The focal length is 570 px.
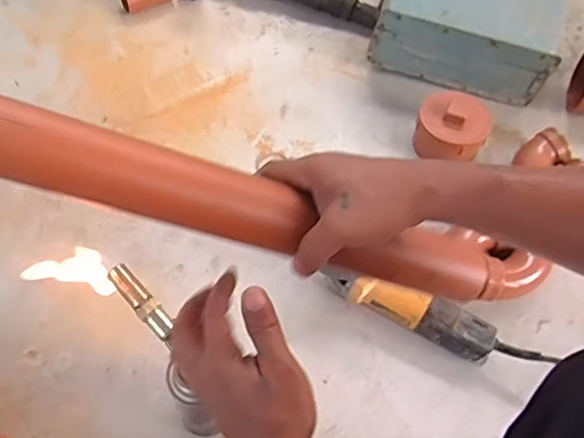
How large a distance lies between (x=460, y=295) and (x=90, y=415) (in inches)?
19.48

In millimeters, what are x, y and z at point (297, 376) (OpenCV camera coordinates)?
(1, 106, 390)

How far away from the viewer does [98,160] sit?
387 mm

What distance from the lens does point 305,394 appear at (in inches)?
15.32

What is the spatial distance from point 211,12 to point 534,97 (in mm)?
624

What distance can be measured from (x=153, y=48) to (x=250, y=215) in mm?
776

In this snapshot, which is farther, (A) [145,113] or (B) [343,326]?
(A) [145,113]

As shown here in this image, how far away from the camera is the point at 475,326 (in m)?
0.757

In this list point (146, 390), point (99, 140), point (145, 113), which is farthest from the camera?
point (145, 113)

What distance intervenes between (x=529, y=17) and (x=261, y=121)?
0.470m

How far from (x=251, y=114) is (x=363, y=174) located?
0.608m

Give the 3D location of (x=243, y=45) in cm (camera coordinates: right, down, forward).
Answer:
(-10.0, -33.7, 109.3)

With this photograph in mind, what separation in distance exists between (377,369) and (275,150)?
39.2cm

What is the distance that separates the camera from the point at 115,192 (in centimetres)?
39.6

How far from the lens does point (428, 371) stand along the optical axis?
78.7 centimetres

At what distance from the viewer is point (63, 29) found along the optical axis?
1085mm

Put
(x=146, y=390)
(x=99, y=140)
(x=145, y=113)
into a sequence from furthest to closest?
(x=145, y=113) > (x=146, y=390) > (x=99, y=140)

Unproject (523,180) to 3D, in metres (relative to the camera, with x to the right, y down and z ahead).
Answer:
(0.150, -0.026, 0.396)

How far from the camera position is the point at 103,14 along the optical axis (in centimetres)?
111.2

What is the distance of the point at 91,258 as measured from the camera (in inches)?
22.23

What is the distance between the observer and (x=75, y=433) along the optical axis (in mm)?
711

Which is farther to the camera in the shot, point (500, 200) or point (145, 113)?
point (145, 113)

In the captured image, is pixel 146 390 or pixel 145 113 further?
pixel 145 113
